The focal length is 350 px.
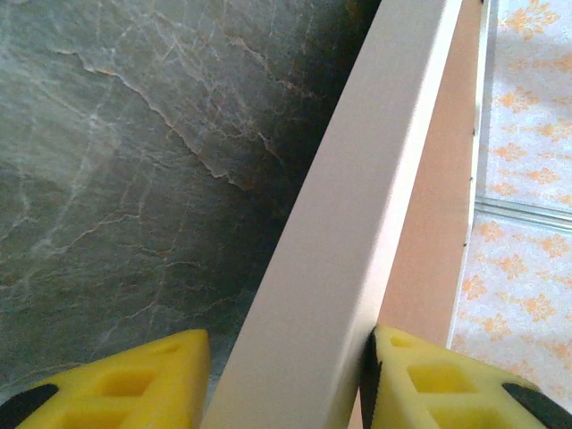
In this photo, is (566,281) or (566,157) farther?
(566,281)

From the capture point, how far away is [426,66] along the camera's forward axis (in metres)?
0.100

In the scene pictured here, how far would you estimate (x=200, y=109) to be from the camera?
10.8 cm

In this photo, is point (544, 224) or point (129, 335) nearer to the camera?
point (129, 335)

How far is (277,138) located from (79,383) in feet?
0.346

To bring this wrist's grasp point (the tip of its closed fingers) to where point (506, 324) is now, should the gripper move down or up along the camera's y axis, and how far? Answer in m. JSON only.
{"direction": "down", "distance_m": 0.196}

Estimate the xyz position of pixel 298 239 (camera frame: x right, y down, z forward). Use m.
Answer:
(0.004, 0.006, 0.086)

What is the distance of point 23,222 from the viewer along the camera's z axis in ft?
0.251

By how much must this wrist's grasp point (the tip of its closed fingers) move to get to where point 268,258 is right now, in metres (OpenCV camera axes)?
(-0.007, -0.015, 0.063)

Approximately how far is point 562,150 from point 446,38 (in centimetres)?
66.0

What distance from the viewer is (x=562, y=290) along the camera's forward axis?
719 millimetres

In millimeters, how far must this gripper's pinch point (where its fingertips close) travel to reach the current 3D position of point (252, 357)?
20

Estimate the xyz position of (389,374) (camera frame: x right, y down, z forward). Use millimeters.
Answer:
(20, 30, 66)

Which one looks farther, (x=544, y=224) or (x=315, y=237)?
(x=544, y=224)

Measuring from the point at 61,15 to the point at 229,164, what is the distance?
6.2 cm

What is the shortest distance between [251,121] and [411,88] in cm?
5.5

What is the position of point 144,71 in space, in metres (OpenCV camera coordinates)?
(-0.036, -0.037, 0.090)

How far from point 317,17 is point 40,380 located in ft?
0.507

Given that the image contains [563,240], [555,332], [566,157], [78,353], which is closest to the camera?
[78,353]

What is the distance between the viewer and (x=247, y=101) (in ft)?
0.402

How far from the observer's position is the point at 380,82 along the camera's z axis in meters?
0.102

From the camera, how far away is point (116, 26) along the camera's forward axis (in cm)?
8.2

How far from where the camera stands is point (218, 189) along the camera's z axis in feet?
0.399

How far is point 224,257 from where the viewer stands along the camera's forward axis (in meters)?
0.133

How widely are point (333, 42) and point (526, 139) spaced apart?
62.1cm

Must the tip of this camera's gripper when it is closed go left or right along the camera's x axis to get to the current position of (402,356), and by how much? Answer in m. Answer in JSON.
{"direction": "right", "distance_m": 0.024}

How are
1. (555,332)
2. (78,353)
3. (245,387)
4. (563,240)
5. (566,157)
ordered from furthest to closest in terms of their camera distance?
(563,240), (555,332), (566,157), (78,353), (245,387)
